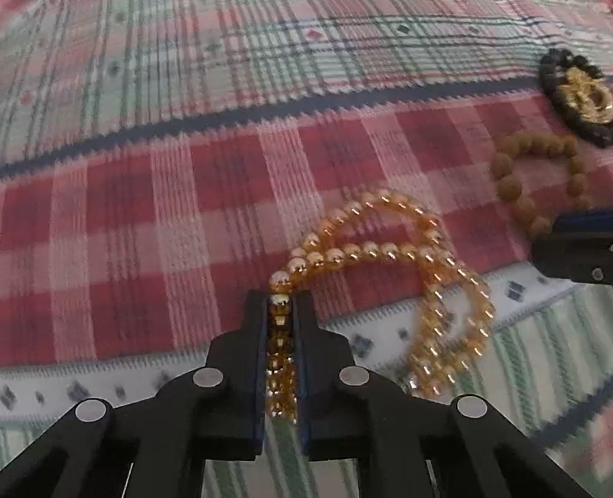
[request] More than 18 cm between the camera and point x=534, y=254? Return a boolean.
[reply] false
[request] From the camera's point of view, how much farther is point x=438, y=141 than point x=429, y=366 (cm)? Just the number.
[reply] 3.5
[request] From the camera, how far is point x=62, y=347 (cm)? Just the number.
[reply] 11.3
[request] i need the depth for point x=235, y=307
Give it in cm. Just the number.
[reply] 12.6
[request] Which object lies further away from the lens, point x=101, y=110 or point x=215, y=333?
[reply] point x=101, y=110
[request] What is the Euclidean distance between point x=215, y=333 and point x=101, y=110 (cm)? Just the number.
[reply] 11.5
